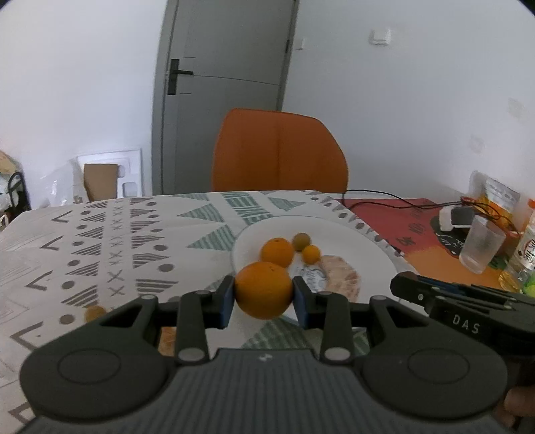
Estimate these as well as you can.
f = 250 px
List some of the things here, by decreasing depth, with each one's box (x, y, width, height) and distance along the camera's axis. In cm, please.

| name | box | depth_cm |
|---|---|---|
| brown cardboard box | [84, 164, 34, 38] | 131.1 |
| gray door | [162, 0, 132, 194] | 131.0 |
| clear plastic bag | [41, 160, 48, 46] | 109.7 |
| orange chair | [212, 109, 136, 84] | 72.1 |
| small yellow fruit | [292, 233, 19, 19] | 33.4 |
| white plate | [232, 216, 165, 106] | 29.4 |
| small yellow fruit | [84, 305, 23, 18] | 17.8 |

